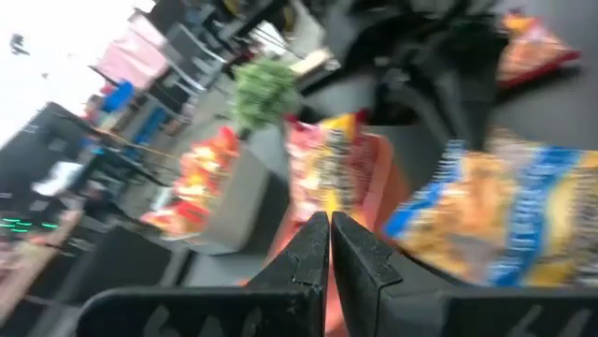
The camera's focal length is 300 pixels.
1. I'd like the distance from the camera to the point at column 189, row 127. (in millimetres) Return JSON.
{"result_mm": 4985}
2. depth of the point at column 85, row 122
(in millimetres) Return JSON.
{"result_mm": 2797}
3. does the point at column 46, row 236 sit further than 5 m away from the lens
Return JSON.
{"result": false}
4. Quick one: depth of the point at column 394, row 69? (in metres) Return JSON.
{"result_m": 0.247}
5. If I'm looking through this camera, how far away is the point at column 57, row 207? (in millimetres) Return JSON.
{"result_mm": 2646}
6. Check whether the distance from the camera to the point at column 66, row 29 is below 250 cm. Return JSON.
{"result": false}
